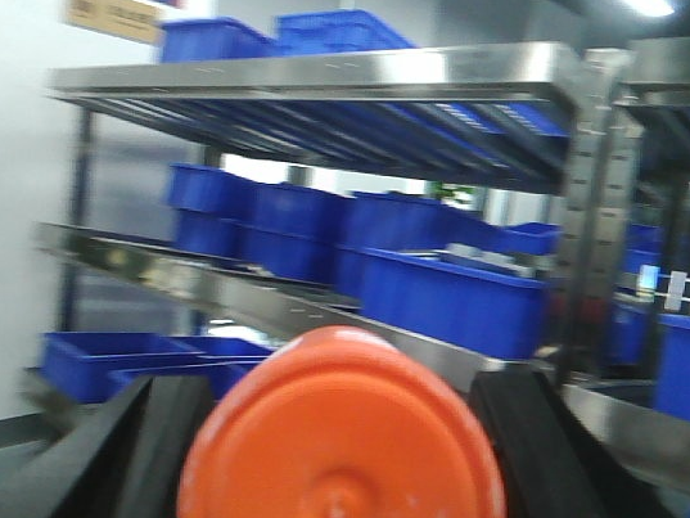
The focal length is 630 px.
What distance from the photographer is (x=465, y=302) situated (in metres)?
1.227

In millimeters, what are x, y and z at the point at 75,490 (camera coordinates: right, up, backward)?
(-33, -28, -78)

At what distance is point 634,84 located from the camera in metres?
1.062

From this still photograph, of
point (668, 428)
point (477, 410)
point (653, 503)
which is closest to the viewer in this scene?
point (653, 503)

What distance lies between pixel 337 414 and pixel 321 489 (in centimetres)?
1.0

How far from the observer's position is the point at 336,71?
1269 mm

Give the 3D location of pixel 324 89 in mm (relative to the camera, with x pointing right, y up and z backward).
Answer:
(-43, 351, -1299)

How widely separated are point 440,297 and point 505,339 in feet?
0.525

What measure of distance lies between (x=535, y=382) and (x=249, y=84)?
1427mm

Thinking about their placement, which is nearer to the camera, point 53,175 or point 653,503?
point 653,503

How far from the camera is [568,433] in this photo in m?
0.096

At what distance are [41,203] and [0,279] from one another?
0.319m

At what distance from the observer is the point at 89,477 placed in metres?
0.083

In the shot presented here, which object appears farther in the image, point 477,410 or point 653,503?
point 477,410

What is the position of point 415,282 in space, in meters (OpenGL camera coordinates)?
(0.146, -0.048, -1.320)

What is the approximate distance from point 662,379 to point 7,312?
2213mm

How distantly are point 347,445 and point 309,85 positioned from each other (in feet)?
4.243

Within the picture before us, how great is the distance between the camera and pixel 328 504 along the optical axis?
3.47 inches

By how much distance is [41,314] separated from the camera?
2.477 metres

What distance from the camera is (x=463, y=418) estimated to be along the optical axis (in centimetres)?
9.0

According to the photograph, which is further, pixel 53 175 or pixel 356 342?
pixel 53 175

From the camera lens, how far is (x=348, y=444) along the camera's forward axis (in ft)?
0.295

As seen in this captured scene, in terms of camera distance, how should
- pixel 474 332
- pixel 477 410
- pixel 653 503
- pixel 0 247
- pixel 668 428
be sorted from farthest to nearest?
pixel 0 247, pixel 474 332, pixel 668 428, pixel 477 410, pixel 653 503
